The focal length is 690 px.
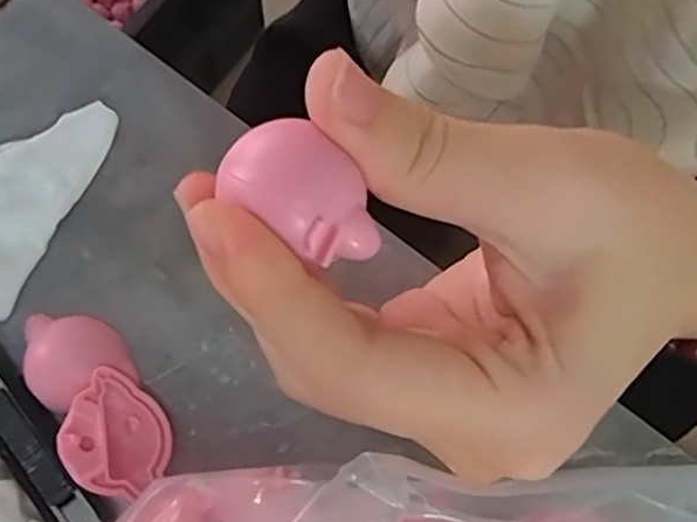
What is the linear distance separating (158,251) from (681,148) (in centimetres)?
16.8

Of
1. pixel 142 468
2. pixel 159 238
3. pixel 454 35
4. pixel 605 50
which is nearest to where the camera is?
pixel 142 468

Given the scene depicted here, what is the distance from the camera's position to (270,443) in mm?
187

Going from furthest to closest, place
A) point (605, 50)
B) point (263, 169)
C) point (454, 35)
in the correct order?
point (605, 50)
point (454, 35)
point (263, 169)

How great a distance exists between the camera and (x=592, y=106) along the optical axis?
289mm

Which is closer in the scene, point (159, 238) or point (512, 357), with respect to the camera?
point (512, 357)

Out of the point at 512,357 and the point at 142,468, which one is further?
the point at 142,468

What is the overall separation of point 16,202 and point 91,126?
0.107 feet

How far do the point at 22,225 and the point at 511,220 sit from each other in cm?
14.0

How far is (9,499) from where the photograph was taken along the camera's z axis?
0.541 ft

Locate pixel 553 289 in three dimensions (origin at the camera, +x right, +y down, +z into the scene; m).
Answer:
(0.040, 0.006, 0.144)

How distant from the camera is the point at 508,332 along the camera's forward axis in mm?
143

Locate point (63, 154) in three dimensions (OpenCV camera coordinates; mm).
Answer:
(-87, -32, 210)

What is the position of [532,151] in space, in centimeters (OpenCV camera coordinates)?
(3.4, -2.0, 14.1)

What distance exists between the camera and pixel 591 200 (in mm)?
145

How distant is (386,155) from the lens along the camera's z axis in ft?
0.442

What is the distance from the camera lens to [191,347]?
0.195 meters

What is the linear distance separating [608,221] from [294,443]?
97 millimetres

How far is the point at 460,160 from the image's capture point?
0.455 feet

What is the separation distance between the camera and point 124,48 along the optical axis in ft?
0.739

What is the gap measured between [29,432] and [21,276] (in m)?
0.048

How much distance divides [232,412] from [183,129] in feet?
0.293

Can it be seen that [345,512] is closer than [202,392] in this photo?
Yes
